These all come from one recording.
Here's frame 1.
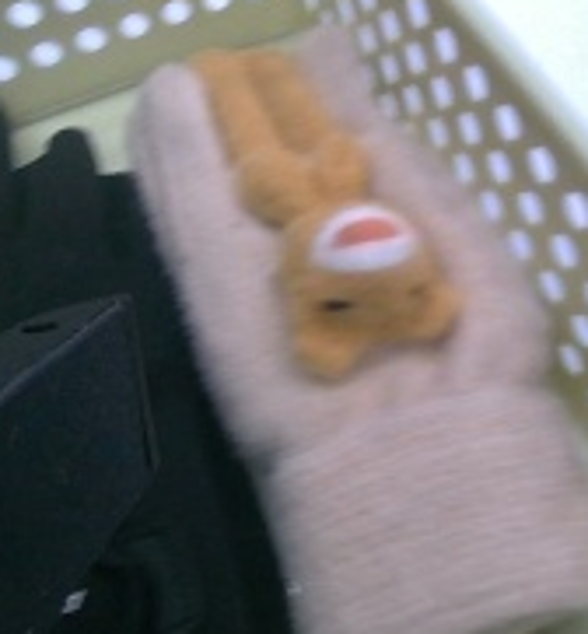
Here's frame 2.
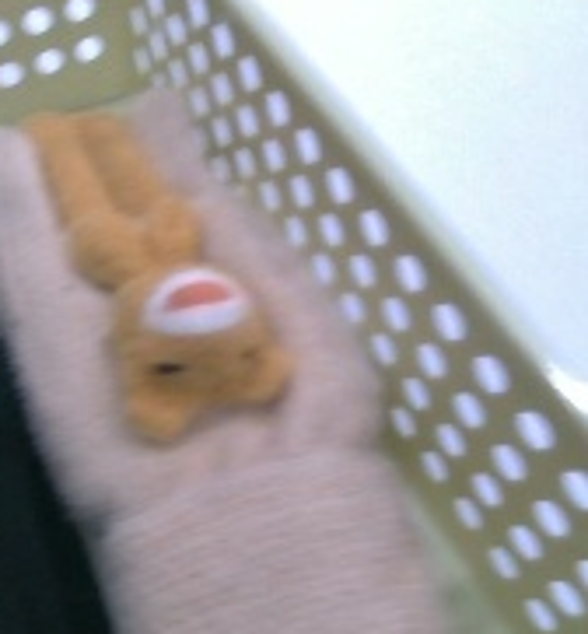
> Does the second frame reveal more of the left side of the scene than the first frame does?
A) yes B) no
B
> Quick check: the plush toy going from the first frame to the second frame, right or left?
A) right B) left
B
